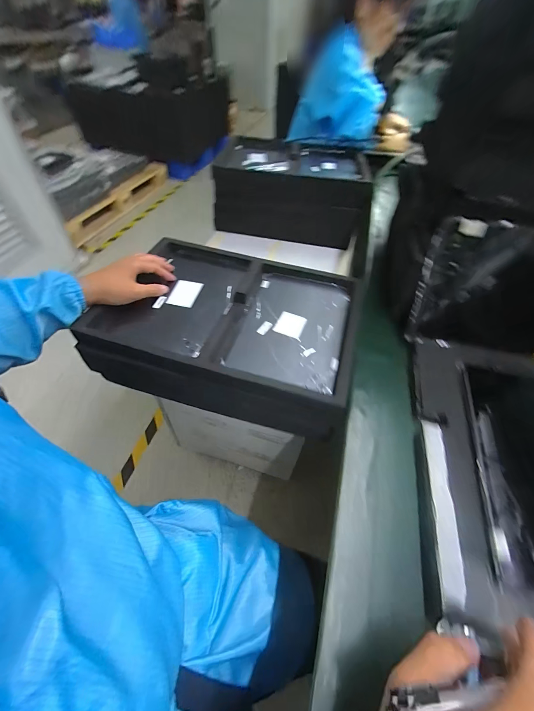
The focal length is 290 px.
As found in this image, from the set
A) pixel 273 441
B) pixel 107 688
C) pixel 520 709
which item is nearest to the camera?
pixel 520 709

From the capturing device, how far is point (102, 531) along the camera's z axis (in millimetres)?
293

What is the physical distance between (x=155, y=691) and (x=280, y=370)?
35.0 cm

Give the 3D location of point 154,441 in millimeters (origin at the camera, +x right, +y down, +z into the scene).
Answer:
(-432, 331, 1095)

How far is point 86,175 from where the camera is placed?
65.32 inches

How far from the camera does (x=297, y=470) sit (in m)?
0.995

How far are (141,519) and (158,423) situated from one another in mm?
821

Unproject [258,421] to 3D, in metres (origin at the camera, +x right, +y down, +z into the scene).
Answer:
(-0.015, 0.116, 0.506)

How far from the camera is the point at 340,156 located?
0.929 m

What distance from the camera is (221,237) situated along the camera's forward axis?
94.1 centimetres

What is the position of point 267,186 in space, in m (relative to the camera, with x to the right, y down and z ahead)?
(0.002, -0.476, 0.807)

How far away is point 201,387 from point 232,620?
31.5 centimetres

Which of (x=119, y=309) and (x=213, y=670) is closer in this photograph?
(x=213, y=670)

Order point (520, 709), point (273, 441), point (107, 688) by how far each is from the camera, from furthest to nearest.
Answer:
1. point (273, 441)
2. point (107, 688)
3. point (520, 709)

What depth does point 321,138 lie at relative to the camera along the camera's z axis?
0.972 meters

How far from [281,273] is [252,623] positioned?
1.852 ft

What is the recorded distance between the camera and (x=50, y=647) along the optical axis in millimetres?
212

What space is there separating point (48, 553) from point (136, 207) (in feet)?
7.430

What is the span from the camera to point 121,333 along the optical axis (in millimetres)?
454

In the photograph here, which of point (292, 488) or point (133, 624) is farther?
point (292, 488)

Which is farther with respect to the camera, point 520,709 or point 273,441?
point 273,441

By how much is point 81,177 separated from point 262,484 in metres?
1.928

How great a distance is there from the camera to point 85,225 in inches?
70.41
